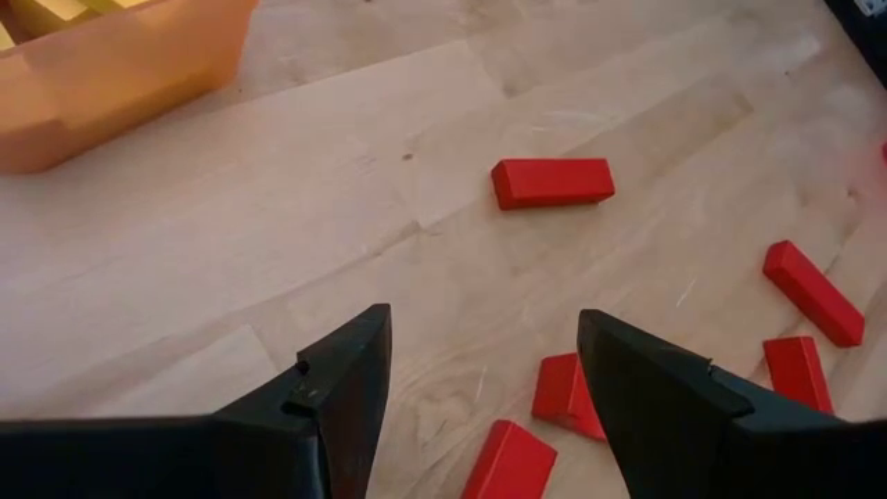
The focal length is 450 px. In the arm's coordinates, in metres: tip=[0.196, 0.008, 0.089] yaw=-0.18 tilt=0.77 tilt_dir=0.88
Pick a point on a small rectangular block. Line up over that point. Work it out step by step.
Small rectangular block: pixel (561, 401)
Where the gripper would land: (369, 361)
Gap right in the image ≈ 0.087 m
Gap up in the image ≈ -0.018 m
Image right, in the arm's axes = (cos(yaw), sin(yaw)) = (cos(-0.18), sin(-0.18)) = (0.984, -0.179)
Image up, in the arm's axes = (-sin(yaw), cos(yaw)) = (0.179, 0.984)
Move = gap right · image right + gap up · image up = 0.087 · (0.984, -0.179) + (-0.018) · (0.179, 0.984) = (0.082, -0.033) m
Target = tip + move = (0.196, 0.008) + (0.082, -0.033) = (0.278, -0.025) m
Length of the move = √(0.082² + (-0.033)²) = 0.088 m
Lined up before moving (within 0.02 m)? 0.088 ≥ 0.02, so no
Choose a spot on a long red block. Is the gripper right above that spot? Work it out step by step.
Long red block: pixel (793, 355)
Where the gripper would land: (369, 361)
Gap right in the image ≈ 0.284 m
Gap up in the image ≈ 0.008 m
Image right, in the arm's axes = (cos(yaw), sin(yaw)) = (cos(-0.18), sin(-0.18)) = (0.984, -0.179)
Image up, in the arm's axes = (-sin(yaw), cos(yaw)) = (0.179, 0.984)
Move = gap right · image right + gap up · image up = 0.284 · (0.984, -0.179) + 0.008 · (0.179, 0.984) = (0.281, -0.043) m
Target = tip + move = (0.196, 0.008) + (0.281, -0.043) = (0.477, -0.035) m
Length of the move = √(0.281² + (-0.043)²) = 0.284 m
Lined up (within 0.02 m)? 0.284 ≥ 0.02, so no
